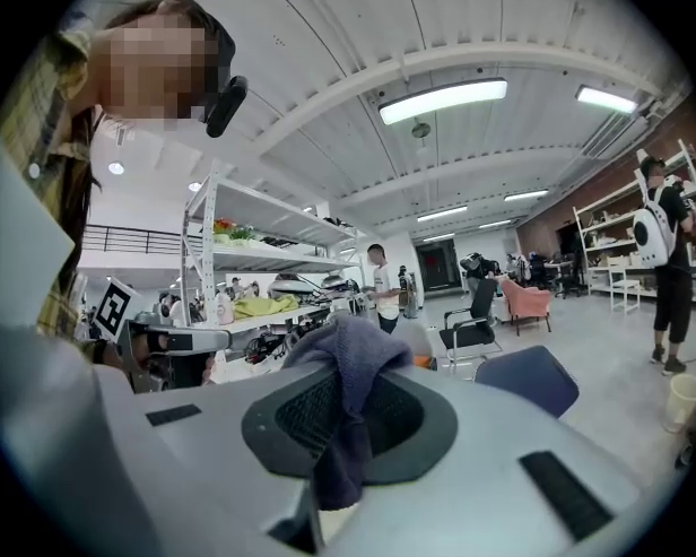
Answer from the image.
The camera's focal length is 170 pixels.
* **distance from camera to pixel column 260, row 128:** 1.38 m
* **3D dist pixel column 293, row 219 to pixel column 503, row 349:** 2.99 m
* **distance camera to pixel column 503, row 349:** 1.66 m
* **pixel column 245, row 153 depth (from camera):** 1.51 m
